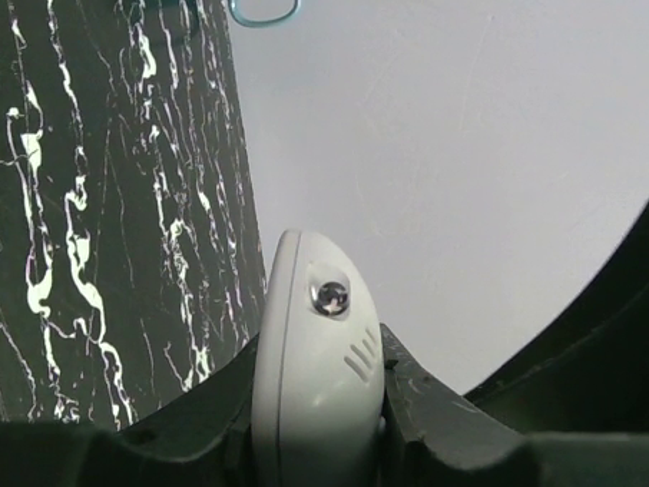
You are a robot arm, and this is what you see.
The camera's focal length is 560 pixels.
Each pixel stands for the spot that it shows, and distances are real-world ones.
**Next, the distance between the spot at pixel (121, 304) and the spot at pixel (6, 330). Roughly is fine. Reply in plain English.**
Measured in 3D, the distance from the spot at pixel (121, 304) to the spot at pixel (6, 330) is 0.10m.

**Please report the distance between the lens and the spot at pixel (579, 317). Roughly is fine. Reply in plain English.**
The camera sees the spot at pixel (579, 317) at a depth of 0.17m.

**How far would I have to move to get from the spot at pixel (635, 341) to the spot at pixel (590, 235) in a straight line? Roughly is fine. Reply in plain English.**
Straight-line distance, the spot at pixel (635, 341) to the spot at pixel (590, 235): 0.61m.

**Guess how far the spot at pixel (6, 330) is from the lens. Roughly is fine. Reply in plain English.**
The spot at pixel (6, 330) has a depth from the camera of 0.25m.

